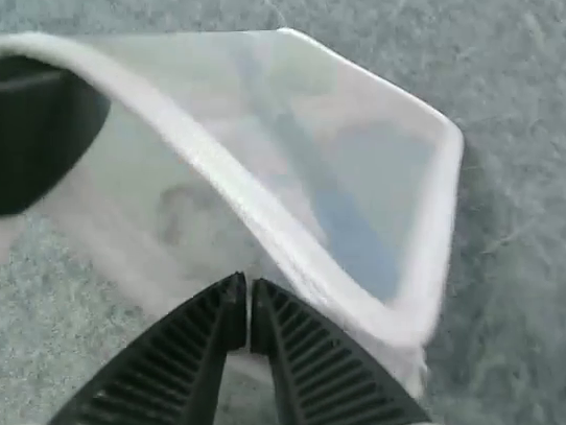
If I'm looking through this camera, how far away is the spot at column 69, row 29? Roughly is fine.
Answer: ~32 cm
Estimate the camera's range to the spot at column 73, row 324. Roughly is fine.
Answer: ~26 cm
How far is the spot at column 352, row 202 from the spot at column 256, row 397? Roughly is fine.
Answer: ~11 cm
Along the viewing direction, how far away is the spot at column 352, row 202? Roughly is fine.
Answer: ~24 cm
